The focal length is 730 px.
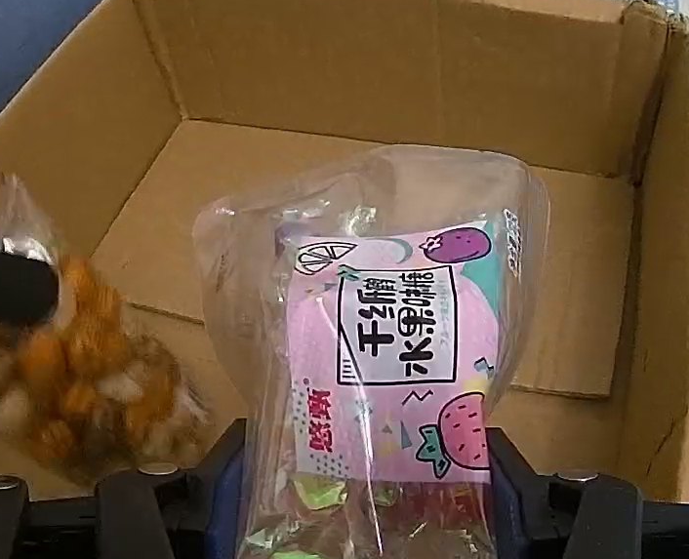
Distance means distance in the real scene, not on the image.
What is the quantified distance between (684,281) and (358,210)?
0.382 ft

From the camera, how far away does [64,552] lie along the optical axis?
0.085 metres

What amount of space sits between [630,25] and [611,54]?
0.018 metres

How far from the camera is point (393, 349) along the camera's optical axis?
135 mm

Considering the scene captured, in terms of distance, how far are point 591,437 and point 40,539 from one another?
23.3 centimetres

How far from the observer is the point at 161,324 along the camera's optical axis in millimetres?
337

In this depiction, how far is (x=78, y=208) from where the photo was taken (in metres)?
0.350

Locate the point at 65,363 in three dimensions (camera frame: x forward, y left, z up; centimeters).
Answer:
(20.9, 8.4, -2.5)

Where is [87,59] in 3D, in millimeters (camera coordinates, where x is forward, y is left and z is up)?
(337, 128, 109)

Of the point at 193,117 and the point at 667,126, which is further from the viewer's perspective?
the point at 193,117

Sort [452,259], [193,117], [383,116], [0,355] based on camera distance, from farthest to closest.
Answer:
[193,117]
[383,116]
[0,355]
[452,259]

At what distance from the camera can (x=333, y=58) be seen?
14.09 inches

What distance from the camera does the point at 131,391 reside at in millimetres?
228

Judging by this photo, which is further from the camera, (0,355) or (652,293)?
(652,293)

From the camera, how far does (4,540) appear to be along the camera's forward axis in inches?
2.92

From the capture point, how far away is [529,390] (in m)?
0.290

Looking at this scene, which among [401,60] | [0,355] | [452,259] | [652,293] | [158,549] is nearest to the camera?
[158,549]

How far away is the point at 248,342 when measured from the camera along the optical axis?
149mm

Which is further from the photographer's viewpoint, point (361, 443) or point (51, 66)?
point (51, 66)

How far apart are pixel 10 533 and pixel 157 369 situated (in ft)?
0.549

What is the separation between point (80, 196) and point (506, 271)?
0.867 feet

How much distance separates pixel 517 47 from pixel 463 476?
0.800 ft

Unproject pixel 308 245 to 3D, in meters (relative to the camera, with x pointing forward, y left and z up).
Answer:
(0.154, 0.008, 0.007)
